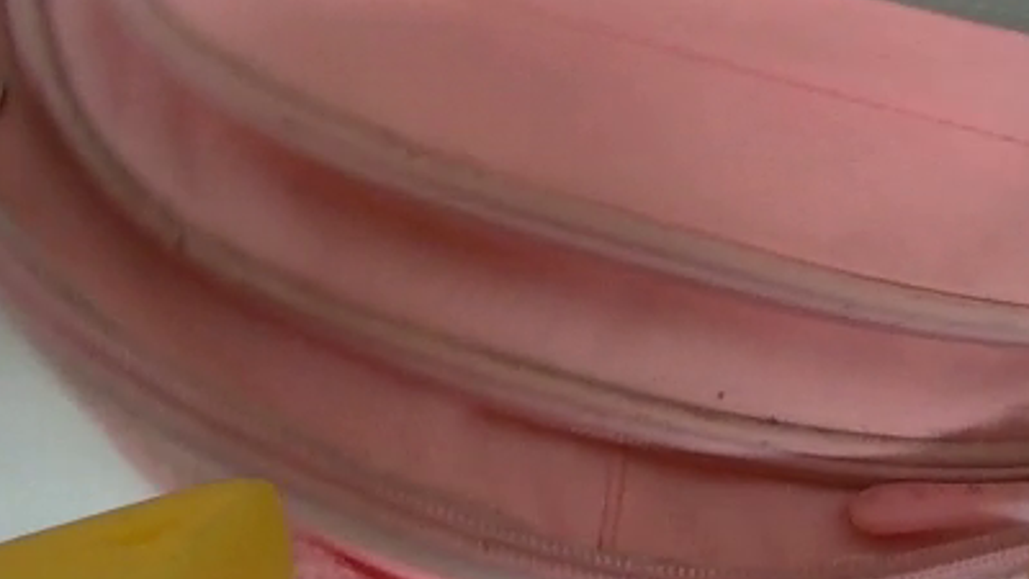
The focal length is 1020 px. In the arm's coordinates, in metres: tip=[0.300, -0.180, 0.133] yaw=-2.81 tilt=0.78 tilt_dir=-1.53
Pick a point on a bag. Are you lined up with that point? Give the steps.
Bag: at (662, 70)
Going straight down, the gripper lands at: (524, 497)
Gap right in the image: about 0.016 m
Gap up in the image: about 0.068 m
Image right, in the arm's axes = (cos(yaw), sin(yaw)) = (cos(-2.81), sin(-2.81)) = (-0.946, -0.326)
Image up, in the arm's axes = (-sin(yaw), cos(yaw)) = (0.326, -0.946)
Move = gap right * image right + gap up * image up = 0.016 * (-0.946, -0.326) + 0.068 * (0.326, -0.946) = (0.007, -0.070) m
Goal = tip + move = (0.300, -0.180) + (0.007, -0.070) = (0.307, -0.250) m
Length of the move = sqrt(0.007^2 + (-0.070)^2) = 0.070 m
Lined up (within 0.02 m)? 0.070 >= 0.02, so no
